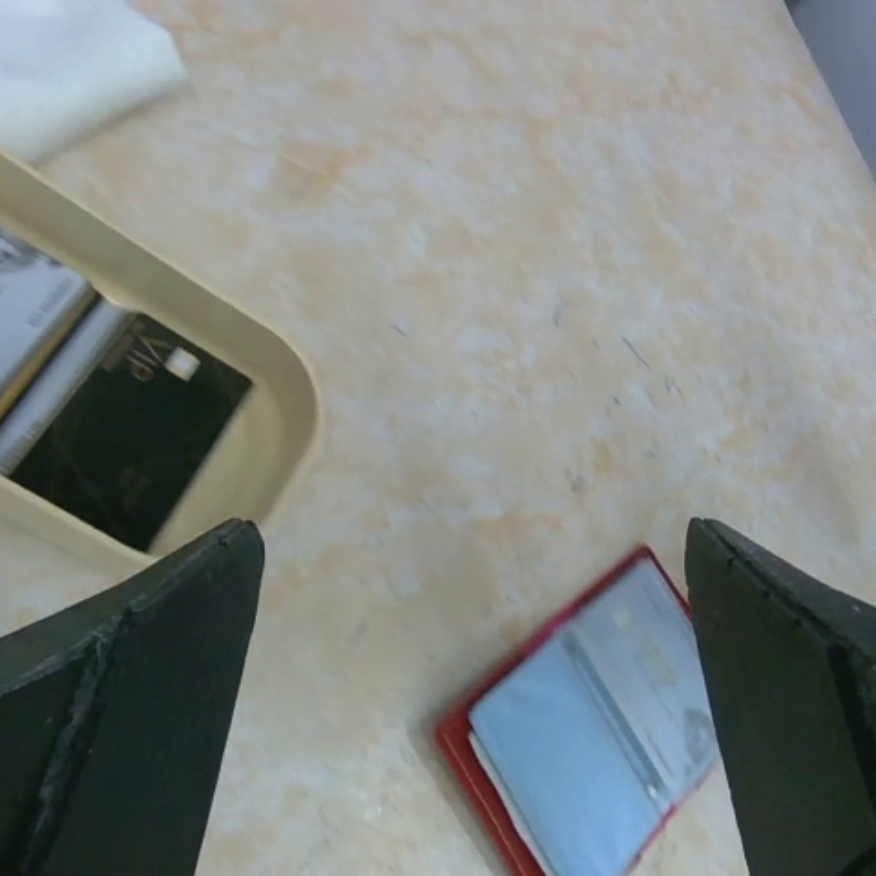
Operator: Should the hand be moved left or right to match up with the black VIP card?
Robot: left
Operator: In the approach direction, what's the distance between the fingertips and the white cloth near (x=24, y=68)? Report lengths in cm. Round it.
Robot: 23 cm
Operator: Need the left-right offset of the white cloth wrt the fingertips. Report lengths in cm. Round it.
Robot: left 18 cm
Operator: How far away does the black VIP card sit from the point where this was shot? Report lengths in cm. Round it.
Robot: 28 cm
